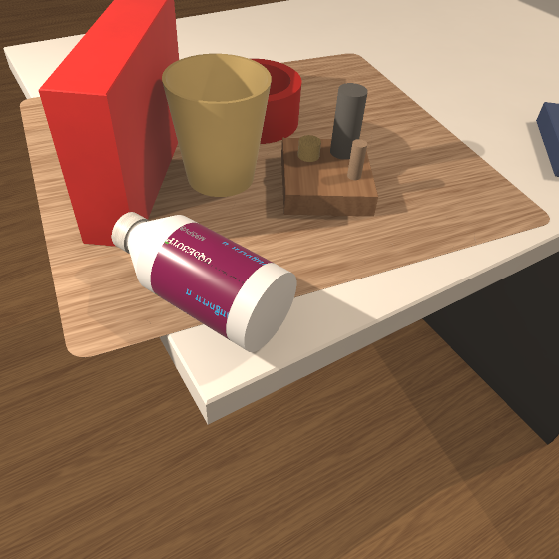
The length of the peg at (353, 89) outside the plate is 6.4 cm.
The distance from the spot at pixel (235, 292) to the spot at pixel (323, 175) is 19.7 cm.
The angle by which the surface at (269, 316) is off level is 90°.
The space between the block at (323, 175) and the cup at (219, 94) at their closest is 2.5 cm.
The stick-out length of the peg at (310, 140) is 1.6 cm.
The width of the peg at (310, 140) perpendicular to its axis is 2.1 cm.
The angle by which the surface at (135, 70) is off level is 90°.
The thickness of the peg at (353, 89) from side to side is 2.6 cm.
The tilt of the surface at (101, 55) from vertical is 90°.
